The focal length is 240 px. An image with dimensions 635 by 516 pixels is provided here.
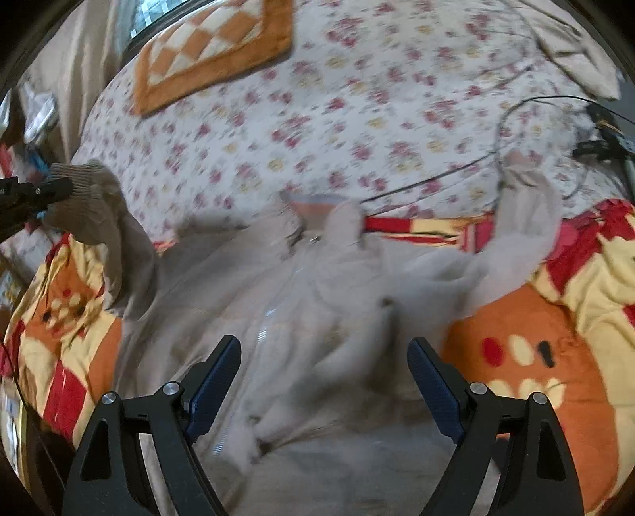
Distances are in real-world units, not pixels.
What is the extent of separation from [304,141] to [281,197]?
99 millimetres

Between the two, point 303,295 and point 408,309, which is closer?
point 408,309

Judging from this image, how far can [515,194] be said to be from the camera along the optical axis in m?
0.245

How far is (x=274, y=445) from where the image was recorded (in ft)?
0.486

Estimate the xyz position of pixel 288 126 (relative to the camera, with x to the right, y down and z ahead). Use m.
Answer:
(-0.056, -0.243, 0.353)

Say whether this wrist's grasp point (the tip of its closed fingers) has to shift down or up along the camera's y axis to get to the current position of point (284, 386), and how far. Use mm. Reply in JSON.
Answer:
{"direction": "down", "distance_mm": 64}

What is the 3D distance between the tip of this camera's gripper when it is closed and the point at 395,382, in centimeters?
7.2

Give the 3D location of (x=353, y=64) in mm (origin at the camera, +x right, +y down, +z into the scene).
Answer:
(52, -347, 296)

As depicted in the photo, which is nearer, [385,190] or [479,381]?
[479,381]

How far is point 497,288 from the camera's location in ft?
0.597

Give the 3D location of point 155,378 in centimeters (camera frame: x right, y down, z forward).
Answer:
(-17.5, 11.2, 19.4)

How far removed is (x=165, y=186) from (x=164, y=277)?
244 mm

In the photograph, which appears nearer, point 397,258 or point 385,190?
point 397,258

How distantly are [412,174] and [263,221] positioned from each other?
0.238 metres

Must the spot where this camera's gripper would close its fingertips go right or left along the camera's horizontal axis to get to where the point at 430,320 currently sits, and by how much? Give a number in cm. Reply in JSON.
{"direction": "right", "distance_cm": 6.8}

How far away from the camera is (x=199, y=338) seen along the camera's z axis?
244 mm

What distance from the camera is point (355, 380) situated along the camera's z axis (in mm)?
171

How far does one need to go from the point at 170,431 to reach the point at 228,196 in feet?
1.338

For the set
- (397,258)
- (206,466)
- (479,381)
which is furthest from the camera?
(397,258)

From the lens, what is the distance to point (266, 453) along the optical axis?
141 millimetres

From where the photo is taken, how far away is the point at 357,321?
238 mm

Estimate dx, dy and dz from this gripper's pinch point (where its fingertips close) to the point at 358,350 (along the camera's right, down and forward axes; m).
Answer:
(0.024, 0.017, 0.031)

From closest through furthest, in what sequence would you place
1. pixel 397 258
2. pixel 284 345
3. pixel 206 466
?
pixel 206 466 < pixel 284 345 < pixel 397 258

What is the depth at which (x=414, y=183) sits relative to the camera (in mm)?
333

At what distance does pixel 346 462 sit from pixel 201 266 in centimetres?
30.2

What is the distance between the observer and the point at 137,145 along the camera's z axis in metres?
0.402

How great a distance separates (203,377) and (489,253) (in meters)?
0.245
